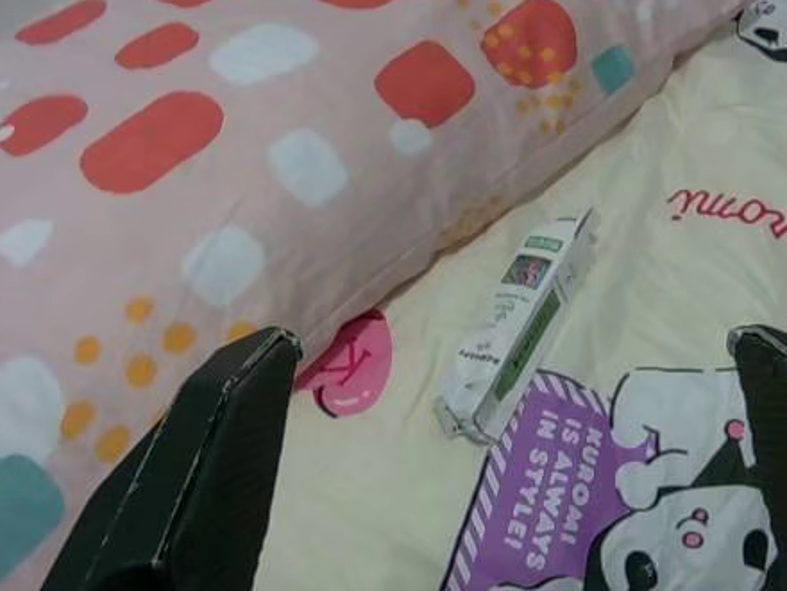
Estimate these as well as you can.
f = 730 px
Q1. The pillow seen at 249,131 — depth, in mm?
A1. Roughly 394 millimetres.

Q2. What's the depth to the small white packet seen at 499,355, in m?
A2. Roughly 0.40 metres.

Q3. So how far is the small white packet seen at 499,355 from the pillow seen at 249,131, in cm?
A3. Roughly 18 centimetres.

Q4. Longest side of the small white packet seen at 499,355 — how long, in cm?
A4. Roughly 15 centimetres.

